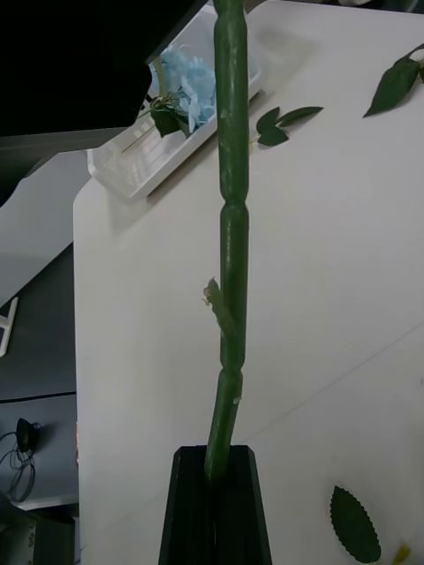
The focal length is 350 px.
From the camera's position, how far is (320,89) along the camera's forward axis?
0.532 m

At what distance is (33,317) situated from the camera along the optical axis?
9.115 ft

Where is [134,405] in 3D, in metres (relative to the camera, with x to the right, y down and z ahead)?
(-0.095, 0.159, 0.452)

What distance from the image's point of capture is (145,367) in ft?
1.552

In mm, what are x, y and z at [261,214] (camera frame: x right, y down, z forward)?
(75, -95, 477)

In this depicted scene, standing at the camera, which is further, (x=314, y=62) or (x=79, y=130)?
(x=314, y=62)

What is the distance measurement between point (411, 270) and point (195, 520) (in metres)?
0.311

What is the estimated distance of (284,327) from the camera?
0.368 meters

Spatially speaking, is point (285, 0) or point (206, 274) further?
point (285, 0)

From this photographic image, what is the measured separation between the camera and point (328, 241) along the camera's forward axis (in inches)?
15.25

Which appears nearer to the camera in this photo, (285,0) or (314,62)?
(314,62)

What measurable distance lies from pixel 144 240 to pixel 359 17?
51.5 centimetres

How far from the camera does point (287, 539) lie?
0.273 meters

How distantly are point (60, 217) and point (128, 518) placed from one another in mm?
2798

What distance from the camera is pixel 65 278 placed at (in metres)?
2.755

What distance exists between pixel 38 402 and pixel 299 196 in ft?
7.328

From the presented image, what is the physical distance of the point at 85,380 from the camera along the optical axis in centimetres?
54.8

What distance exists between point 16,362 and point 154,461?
2.615m

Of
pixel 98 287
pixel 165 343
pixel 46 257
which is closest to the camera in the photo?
pixel 165 343

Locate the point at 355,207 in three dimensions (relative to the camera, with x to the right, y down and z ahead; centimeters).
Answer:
(16.5, -8.5, 38.6)

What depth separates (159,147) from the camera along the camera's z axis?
2.547 feet

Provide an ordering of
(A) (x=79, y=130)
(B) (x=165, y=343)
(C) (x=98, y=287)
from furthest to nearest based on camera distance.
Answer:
(C) (x=98, y=287) → (B) (x=165, y=343) → (A) (x=79, y=130)

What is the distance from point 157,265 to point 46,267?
2.891m
